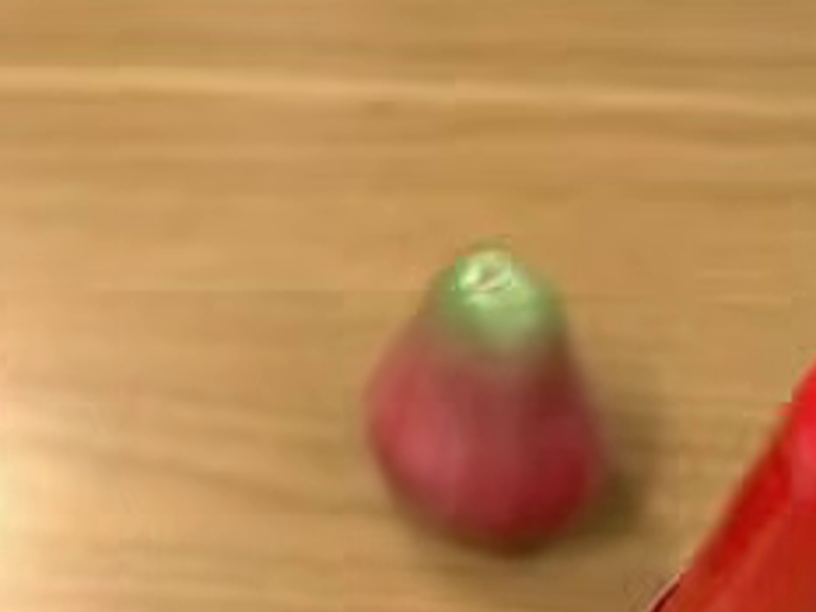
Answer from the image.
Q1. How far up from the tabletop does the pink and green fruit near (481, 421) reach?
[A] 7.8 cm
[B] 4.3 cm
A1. A

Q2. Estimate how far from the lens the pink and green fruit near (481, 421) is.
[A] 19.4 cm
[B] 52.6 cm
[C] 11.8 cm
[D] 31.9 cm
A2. D

